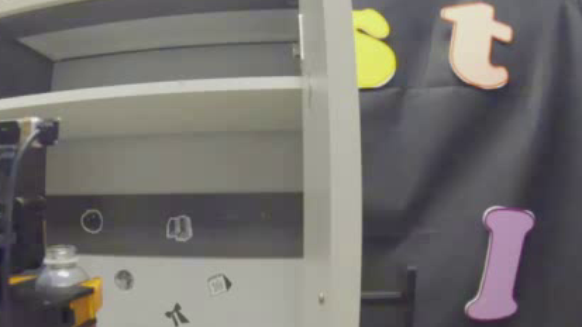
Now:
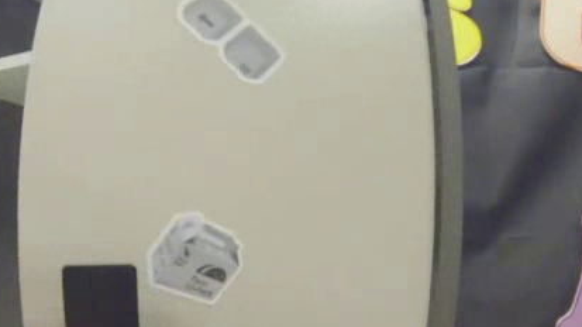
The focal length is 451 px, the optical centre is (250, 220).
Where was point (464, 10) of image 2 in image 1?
[382, 38]
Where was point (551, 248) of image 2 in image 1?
[455, 243]
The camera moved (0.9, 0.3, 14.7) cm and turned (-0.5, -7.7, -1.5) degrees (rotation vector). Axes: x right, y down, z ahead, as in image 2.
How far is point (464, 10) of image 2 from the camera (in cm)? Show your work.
Same point in image 1: (382, 38)
Lens distortion: too large to triangulate
Estimated depth ≈ 78.4 cm
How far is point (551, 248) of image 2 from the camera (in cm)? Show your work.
Same point in image 1: (455, 243)
Lens distortion: too large to triangulate
Estimated depth ≈ 71.8 cm
